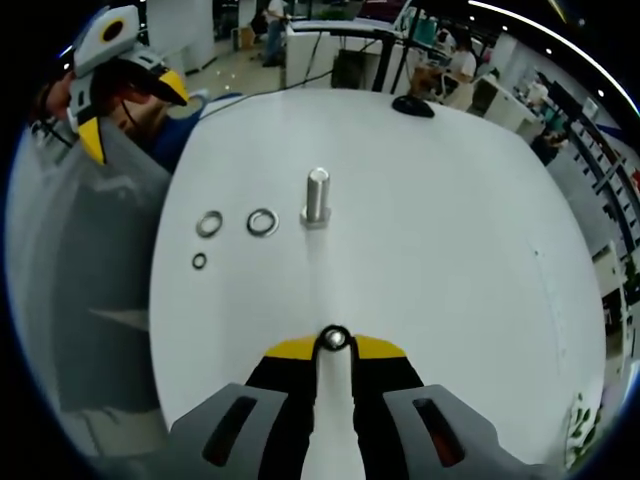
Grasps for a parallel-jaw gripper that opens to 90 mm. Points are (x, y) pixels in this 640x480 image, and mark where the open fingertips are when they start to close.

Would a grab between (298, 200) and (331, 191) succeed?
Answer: Yes

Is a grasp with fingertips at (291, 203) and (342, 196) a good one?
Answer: Yes

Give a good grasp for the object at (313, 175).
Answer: [[300, 179], [335, 218]]

